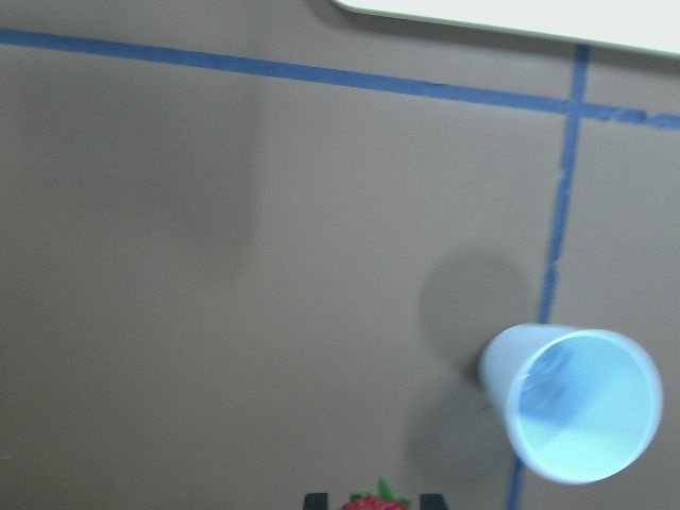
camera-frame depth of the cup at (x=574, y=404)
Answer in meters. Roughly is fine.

About 0.31 meters

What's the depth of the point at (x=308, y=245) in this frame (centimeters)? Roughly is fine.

About 33 centimeters

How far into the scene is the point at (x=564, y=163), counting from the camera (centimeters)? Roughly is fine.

About 33 centimeters

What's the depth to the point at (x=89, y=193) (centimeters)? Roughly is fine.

About 32 centimeters

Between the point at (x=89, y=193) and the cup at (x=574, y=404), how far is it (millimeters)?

About 334 millimeters

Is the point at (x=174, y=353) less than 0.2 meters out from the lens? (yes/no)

No

